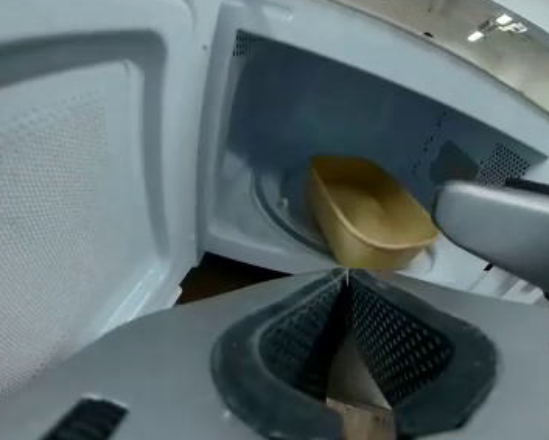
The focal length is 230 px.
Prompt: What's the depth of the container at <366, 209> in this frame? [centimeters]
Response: Looks like 28.7 centimeters.

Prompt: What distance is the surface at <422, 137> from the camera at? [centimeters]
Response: Depth: 35.9 centimeters.

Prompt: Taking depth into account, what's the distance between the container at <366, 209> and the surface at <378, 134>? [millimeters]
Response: Looks like 191 millimeters.

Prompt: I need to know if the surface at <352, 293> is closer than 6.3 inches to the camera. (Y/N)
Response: Y

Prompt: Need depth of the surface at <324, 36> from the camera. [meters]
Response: Somewhere near 0.104 meters.

